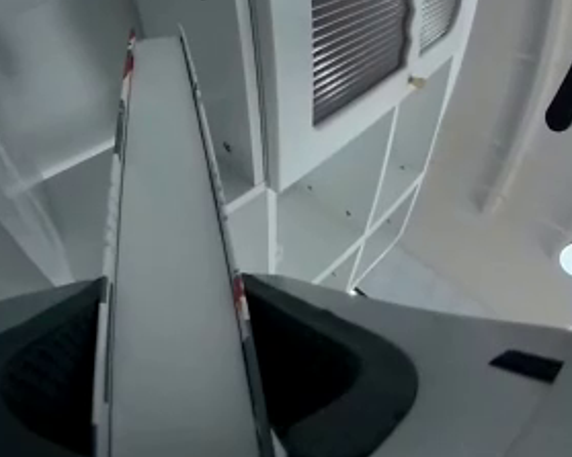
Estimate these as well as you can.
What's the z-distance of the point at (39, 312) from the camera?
5.9 cm

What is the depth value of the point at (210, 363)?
8.0 cm

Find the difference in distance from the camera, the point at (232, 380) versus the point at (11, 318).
2.5 cm

